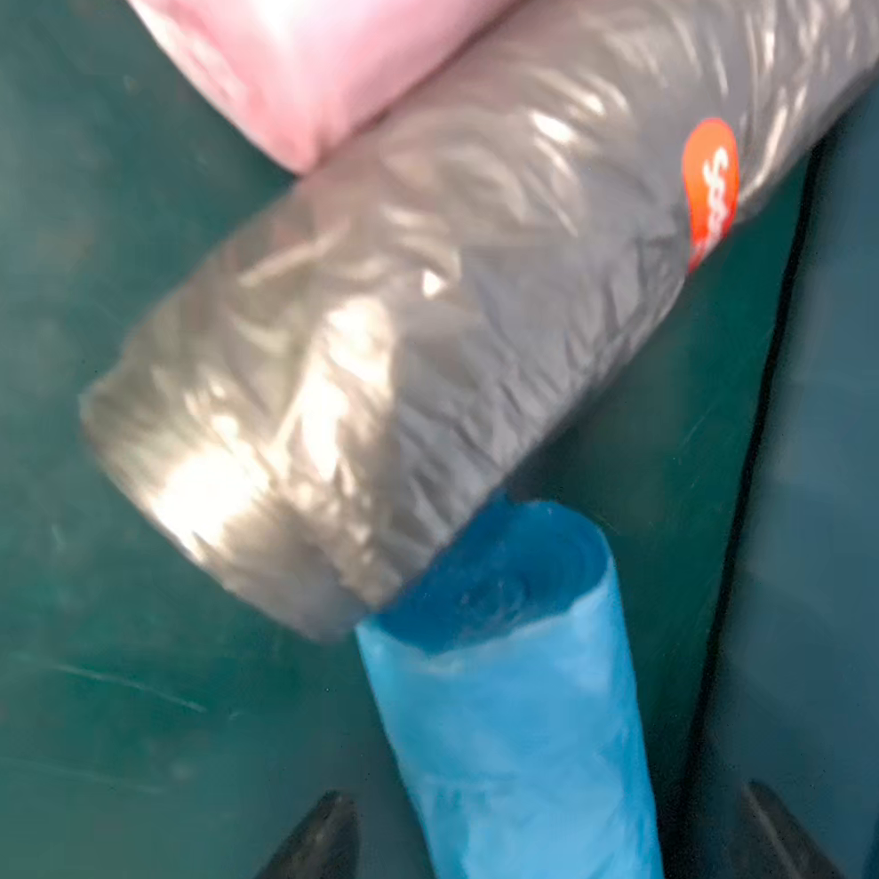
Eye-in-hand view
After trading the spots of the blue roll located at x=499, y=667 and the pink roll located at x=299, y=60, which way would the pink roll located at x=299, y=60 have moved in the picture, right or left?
right

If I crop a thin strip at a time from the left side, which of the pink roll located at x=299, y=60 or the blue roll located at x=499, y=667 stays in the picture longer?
the blue roll

